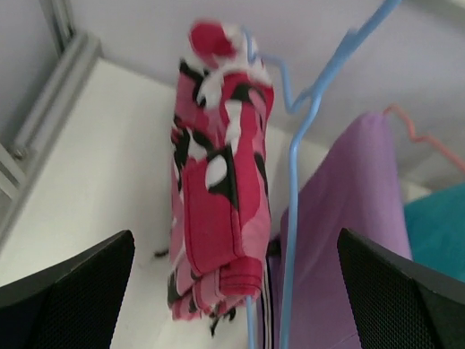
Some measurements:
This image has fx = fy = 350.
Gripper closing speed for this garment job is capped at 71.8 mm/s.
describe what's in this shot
A patterned pink-red and black piece of fabric hangs by light blue bars, with purple and teal items to the right and a pale surface behind.
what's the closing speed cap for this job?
The closing speed cap is 71.8 mm/s.
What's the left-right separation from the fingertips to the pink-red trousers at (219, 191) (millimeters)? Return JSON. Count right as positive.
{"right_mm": -14}
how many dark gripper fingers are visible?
Two dark gripper fingers are visible.
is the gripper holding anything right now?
No, the jaws are open with nothing gripped between them.
